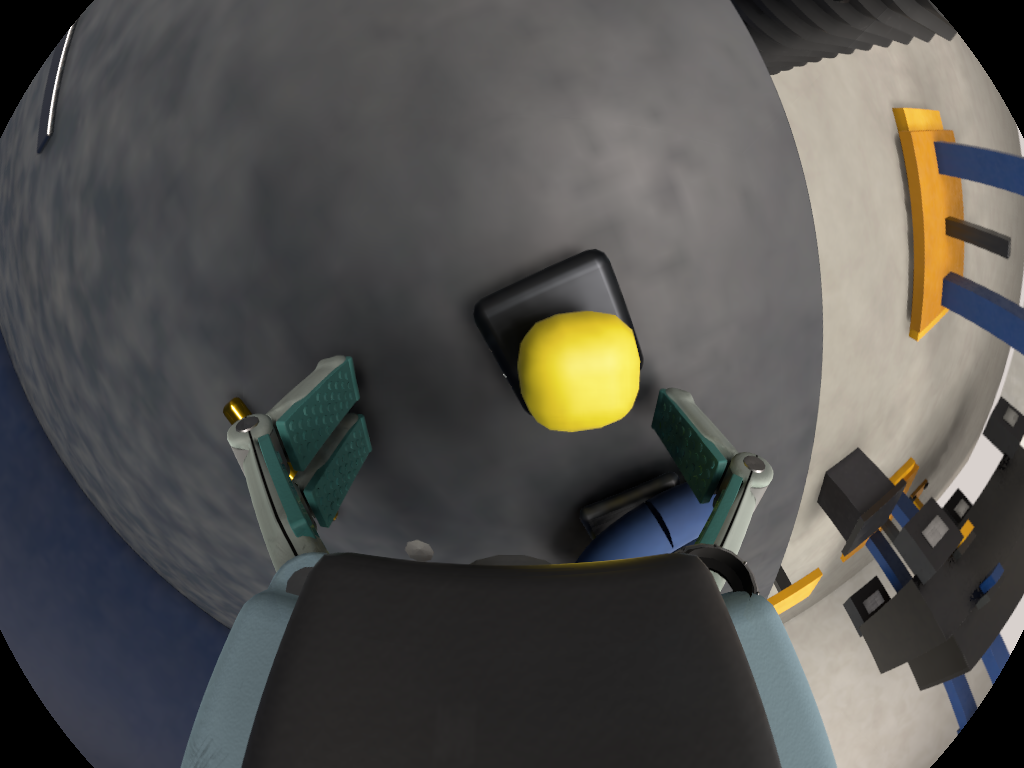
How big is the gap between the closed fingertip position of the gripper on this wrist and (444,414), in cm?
3.1

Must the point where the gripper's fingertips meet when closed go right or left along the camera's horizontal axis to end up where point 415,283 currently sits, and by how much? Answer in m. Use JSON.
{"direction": "left", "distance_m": 0.034}

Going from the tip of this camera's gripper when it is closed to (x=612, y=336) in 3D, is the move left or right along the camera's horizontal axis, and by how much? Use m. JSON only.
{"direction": "right", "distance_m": 0.026}

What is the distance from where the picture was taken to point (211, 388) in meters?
0.135

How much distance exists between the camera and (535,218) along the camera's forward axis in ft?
0.358

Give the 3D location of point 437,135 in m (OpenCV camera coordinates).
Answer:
(-0.025, -0.085, 0.093)

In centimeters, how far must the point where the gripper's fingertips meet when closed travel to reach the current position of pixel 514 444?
2.9

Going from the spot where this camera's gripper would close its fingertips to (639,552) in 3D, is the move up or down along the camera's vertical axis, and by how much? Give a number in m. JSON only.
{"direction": "down", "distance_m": 0.062}

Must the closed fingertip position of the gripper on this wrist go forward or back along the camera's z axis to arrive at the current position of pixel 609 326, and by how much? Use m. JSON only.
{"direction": "back", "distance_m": 0.051}

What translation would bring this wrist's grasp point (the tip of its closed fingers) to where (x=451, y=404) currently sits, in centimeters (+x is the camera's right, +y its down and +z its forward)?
(-2.4, -0.1, 1.1)

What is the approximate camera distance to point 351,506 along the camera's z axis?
174mm

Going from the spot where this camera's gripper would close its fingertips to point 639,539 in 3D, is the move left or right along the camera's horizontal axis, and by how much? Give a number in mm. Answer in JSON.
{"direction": "right", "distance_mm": 55}

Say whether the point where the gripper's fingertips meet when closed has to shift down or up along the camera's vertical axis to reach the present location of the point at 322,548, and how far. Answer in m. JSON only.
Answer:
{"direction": "down", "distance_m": 0.022}

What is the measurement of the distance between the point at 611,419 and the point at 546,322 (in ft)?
0.102

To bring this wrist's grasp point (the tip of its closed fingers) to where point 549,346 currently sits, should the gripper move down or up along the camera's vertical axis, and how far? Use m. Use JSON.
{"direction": "up", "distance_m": 0.018}

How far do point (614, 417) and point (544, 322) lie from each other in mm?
31

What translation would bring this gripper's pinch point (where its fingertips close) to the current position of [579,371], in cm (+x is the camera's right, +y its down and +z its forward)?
(1.7, -1.2, -5.2)

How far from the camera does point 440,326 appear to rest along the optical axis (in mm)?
127

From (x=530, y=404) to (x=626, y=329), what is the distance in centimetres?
3.2

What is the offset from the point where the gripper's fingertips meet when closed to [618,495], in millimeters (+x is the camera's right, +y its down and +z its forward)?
(55, 47, 30)
